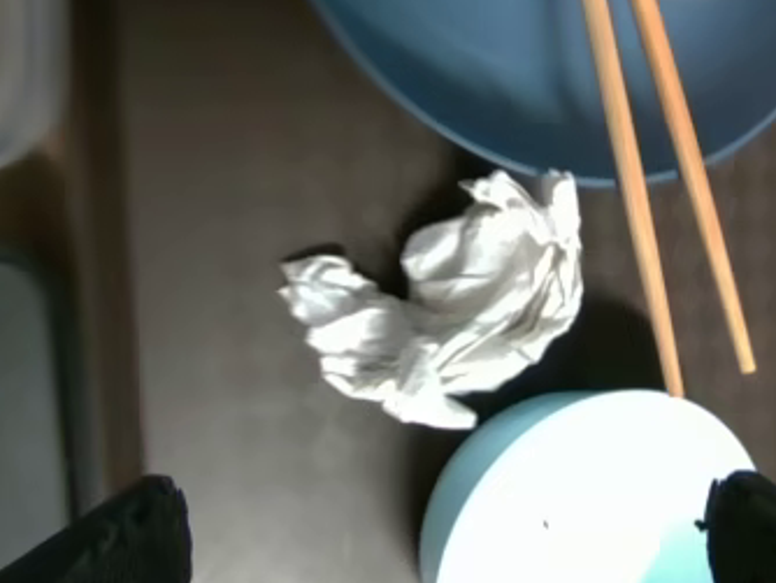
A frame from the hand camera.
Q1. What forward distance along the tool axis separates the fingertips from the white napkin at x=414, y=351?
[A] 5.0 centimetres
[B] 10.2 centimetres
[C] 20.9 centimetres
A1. B

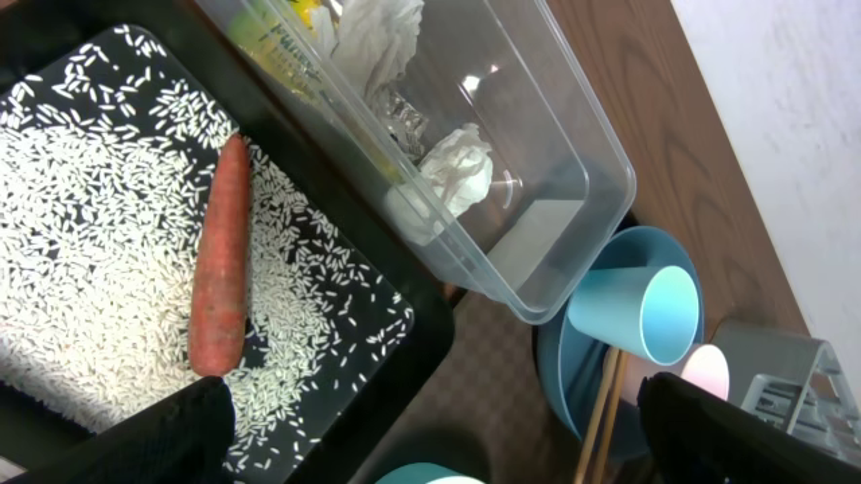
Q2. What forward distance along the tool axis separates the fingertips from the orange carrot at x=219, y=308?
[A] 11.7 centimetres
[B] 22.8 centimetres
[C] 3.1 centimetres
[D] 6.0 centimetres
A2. A

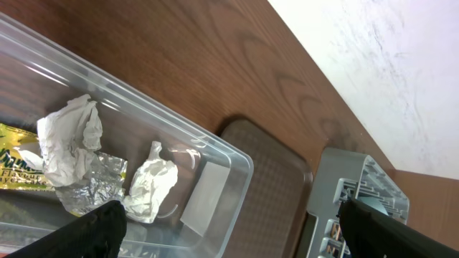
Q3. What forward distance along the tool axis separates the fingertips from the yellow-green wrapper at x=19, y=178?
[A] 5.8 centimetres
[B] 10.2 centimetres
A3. B

